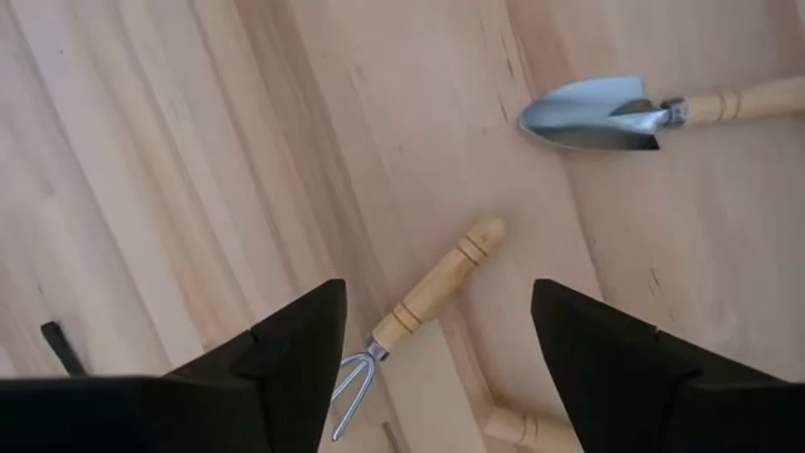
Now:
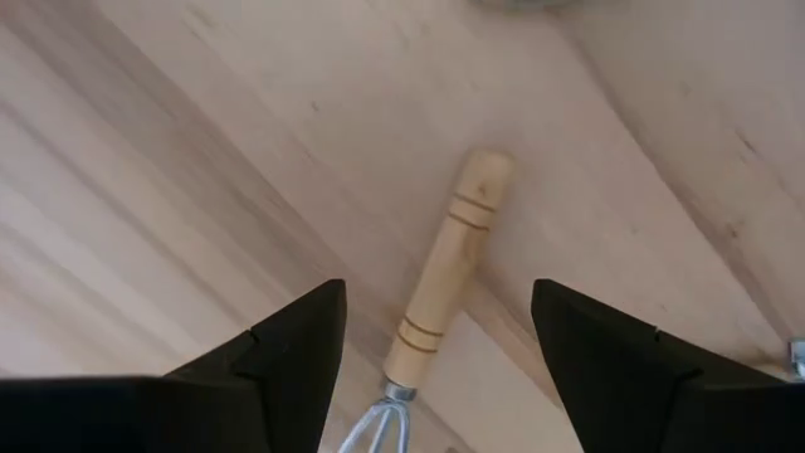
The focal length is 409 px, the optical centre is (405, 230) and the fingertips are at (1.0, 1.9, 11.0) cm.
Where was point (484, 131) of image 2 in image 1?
[496, 202]
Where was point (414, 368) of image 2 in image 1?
[394, 337]
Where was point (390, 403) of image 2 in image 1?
[367, 357]
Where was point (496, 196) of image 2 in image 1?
[490, 245]
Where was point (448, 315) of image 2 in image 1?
[429, 312]
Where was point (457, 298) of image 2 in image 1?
[438, 304]
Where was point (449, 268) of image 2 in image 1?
[443, 280]
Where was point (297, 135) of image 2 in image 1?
[382, 160]
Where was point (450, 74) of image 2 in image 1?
[488, 163]
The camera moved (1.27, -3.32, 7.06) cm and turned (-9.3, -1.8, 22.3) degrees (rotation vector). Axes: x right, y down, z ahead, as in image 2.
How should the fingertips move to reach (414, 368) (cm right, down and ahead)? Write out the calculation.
Match in image 1: (394, 337)
Lens distortion: small
Corrected for the turn = (394, 337) rotated by (9.3, 1.8, -22.3) degrees = (434, 264)
Disparity in y = 264 − 368 = -104 px
Pixels from centre = 264 − 230 = 34 px
Depth = (focal length × move down − pixels from centre × move ahead) / disparity = (409 × (-3.32) − 34 × 7.06) / (-104) = (-1357.88 − 240.04) / (-104) = -1597.92 / (-104) = 15.4 cm
Right of the camera = (x − centre x) × depth / focal length = (414 − 405) × 15.4 / 409 = 0.3 cm
Down from the camera = (y − centre y) × depth / focal length = (368 − 230) × 15.4 / 409 = 5.2 cm
From the fingertips = (right, down, depth) − fingertips = (0.3, 5.2, 15.4) − (1.0, 1.9, 11.0) = (-0.7, 3.3, 4.4) cm
Between the fingers? no
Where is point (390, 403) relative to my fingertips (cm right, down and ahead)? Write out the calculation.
Match in image 1: (367, 357)
Lens distortion: small
Corrected for the turn = (367, 357) rotated by (9.3, 1.8, -22.3) degrees = (417, 291)
Disparity in y = 291 − 403 = -112 px
Pixels from centre = 291 − 230 = 61 px
Depth = (focal length × move down − pixels from centre × move ahead) / disparity = (409 × (-3.32) − 61 × 7.06) / (-112) = (-1357.88 − 430.66) / (-112) = -1788.54 / (-112) = 16.0 cm
Right of the camera = (x − centre x) × depth / focal length = (390 − 405) × 16.0 / 409 = -0.6 cm
Down from the camera = (y − centre y) × depth / focal length = (403 − 230) × 16.0 / 409 = 6.8 cm
From the fingertips = (right, down, depth) − fingertips = (-0.6, 6.8, 16.0) − (1.0, 1.9, 11.0) = (-1.6, 4.9, 5.0) cm
Between the fingers? no
